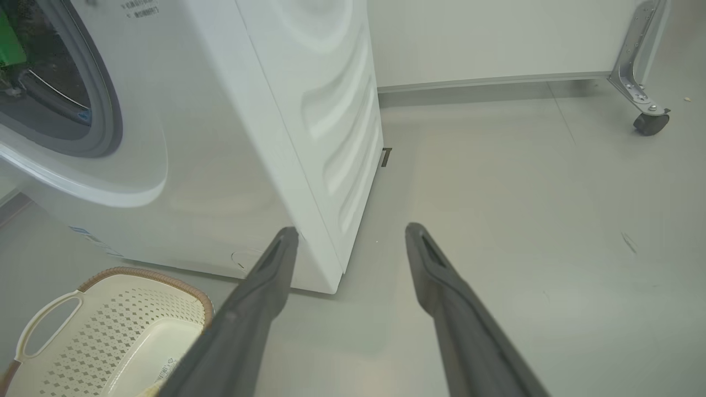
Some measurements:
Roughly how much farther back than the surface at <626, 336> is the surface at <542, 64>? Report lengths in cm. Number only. 36.6
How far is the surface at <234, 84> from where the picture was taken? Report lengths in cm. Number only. 21.3
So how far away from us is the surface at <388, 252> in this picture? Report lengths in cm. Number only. 51.9
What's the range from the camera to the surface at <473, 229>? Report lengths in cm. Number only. 52.5
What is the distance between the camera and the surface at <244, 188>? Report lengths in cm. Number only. 28.5
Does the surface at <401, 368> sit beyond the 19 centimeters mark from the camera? Yes.
